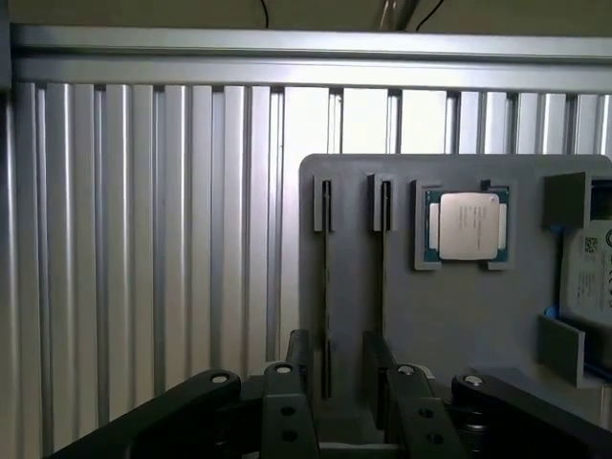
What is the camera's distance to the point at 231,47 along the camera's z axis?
248mm

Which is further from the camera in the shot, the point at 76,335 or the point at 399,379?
the point at 76,335

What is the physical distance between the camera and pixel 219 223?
25.9 centimetres

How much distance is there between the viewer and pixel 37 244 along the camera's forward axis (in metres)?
0.258

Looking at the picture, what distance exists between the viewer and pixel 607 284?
0.679 ft

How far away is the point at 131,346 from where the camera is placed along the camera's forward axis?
0.853 feet

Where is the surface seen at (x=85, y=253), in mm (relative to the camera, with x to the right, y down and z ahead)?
(-152, 14, 258)

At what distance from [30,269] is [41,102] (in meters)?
0.115

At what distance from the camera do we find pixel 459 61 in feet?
0.833

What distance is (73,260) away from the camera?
10.18 inches

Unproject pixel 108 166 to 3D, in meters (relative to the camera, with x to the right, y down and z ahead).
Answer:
(-0.135, -0.046, 0.256)

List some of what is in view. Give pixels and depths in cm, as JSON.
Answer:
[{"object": "grey holder plate", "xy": [449, 326], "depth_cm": 25.2}, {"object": "ram", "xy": [325, 288], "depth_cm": 24.8}, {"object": "slatted tabletop", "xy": [144, 240], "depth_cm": 25.8}, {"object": "processor chip", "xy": [468, 227], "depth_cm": 23.5}, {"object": "hard drive", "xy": [592, 277], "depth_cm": 21.7}]

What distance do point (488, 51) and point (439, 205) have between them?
0.112 m

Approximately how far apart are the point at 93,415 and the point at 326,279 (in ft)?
0.626

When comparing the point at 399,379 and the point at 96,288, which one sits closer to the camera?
the point at 399,379

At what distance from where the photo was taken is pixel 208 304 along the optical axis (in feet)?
0.849

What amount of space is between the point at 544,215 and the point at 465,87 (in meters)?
0.100
